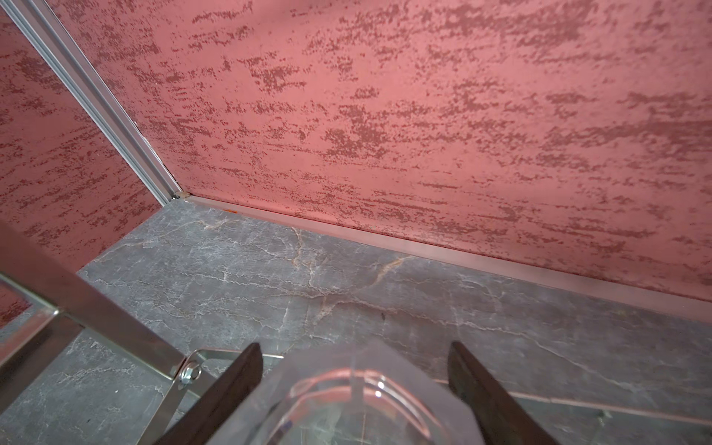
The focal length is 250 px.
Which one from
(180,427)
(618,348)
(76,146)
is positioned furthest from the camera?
(76,146)

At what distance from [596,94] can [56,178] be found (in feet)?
2.082

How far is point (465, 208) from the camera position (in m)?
0.244

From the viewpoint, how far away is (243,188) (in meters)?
0.405

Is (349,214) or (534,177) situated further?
(349,214)

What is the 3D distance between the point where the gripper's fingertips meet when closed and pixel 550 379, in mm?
169

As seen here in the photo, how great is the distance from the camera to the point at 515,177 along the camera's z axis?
0.204 meters

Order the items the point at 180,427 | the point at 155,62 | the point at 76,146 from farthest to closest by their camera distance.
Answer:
the point at 76,146 → the point at 155,62 → the point at 180,427

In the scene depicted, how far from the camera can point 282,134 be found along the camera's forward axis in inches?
11.29

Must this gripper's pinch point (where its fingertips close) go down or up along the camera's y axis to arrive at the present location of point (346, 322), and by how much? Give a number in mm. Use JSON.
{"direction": "down", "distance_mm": 41}

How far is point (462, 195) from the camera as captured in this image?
0.237 m

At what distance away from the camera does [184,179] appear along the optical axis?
479 millimetres

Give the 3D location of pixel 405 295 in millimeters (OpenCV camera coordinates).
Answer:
(51, 71, 238)

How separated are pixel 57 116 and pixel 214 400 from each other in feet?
1.747

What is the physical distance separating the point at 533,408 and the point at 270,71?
32.6 cm

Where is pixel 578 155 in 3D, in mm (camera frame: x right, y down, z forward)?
(160, -40, 176)

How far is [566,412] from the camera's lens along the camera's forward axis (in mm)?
160

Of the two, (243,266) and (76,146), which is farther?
(76,146)

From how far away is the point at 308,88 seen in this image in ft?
0.769

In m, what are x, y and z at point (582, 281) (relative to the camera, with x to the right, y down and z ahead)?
(0.212, 0.056, 0.229)

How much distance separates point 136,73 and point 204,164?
132 mm

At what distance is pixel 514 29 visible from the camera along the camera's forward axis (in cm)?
14.9

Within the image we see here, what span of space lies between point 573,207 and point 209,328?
344 millimetres

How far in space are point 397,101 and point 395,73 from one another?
20 mm

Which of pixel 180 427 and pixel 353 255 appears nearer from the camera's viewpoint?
pixel 180 427

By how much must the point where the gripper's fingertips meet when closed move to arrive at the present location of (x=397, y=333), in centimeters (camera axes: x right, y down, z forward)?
(4.0, 4.3, 12.0)

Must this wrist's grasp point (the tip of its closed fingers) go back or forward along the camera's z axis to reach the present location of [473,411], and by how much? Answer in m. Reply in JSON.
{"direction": "back", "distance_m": 0.018}
